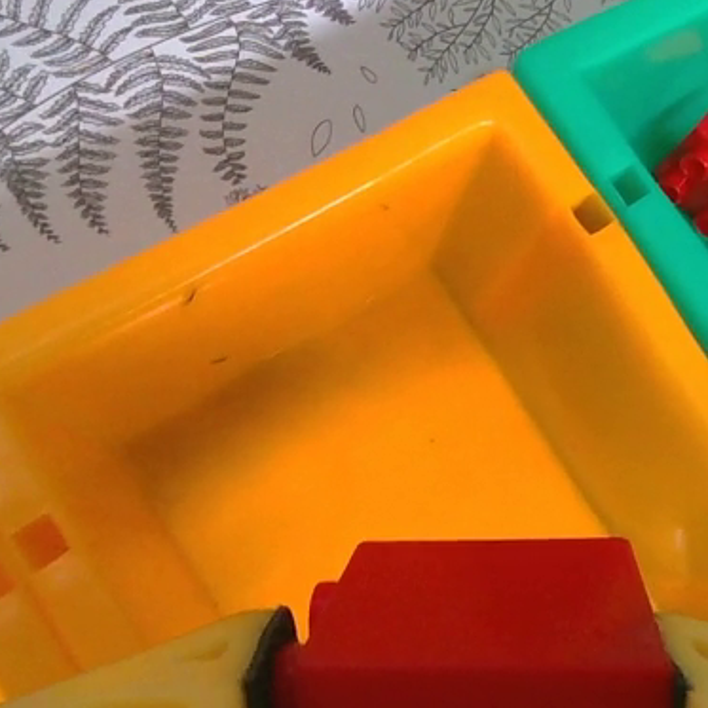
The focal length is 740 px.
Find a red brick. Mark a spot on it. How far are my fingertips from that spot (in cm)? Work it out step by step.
Where the fingertips would meet: at (462, 649), depth ≈ 9.4 cm
Red brick: at (477, 644), depth ≈ 7.5 cm
Ahead = object depth − fingertip depth = 7.5 − 9.4 = -1.9 cm
Right of the fingertips ≈ 0.1 cm
Down from the fingertips ≈ -0.7 cm
Straight-line distance = √(ahead² + right² + down²) = √((-1.9)² + 0.1² + (-0.7)²) = 2.0 cm
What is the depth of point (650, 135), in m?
0.206
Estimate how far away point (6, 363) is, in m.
0.117
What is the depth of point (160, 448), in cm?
19.0
